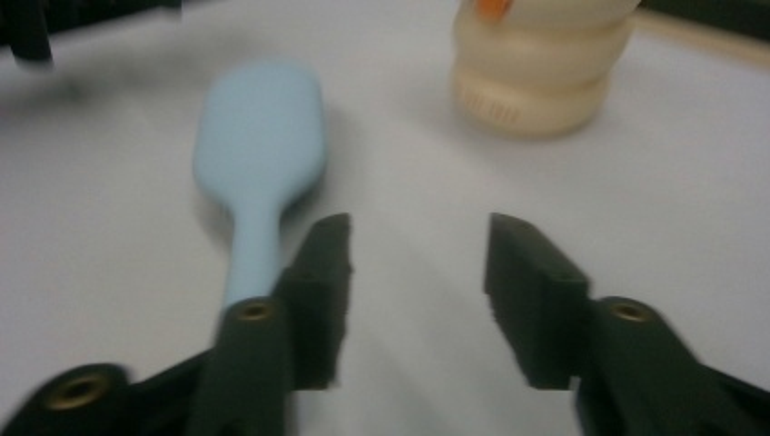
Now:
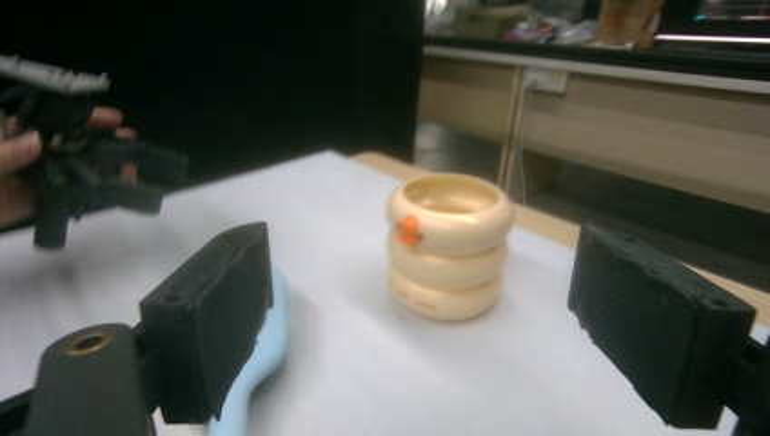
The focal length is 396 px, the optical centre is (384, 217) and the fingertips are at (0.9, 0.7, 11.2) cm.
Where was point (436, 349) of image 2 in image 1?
[513, 172]
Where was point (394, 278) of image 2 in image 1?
[462, 81]
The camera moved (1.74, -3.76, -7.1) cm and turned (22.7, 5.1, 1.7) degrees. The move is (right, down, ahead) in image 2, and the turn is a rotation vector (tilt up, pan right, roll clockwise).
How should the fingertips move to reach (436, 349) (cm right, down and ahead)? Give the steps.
Same point in image 1: (513, 172)
Lens distortion: small
With the camera's turn undone = (513, 172) rotated by (-22.7, -5.1, -1.7) degrees = (479, 328)
Shift in x = 479 − 436 = 43 px
Pixels from centre = 479 − 384 = 95 px
Depth = (focal length × move right − pixels from centre × move ahead) ÷ shift = (396 × 1.74 − 95 × (-7.1)) ÷ 43 = (689.04 − (-674.5)) ÷ 43 = 1363.54 ÷ 43 = 31.7 cm
Right of the camera = (x − centre x) × depth ÷ focal length = (436 − 384) × 31.7 ÷ 396 = 4.2 cm
Down from the camera = (y − centre y) × depth ÷ focal length = (349 − 217) × 31.7 ÷ 396 = 10.6 cm
From the fingertips = (right, down, depth) − fingertips = (4.2, 10.6, 31.7) − (0.9, 0.7, 11.2) = (3.3, 9.9, 20.5) cm
Between the fingers? no
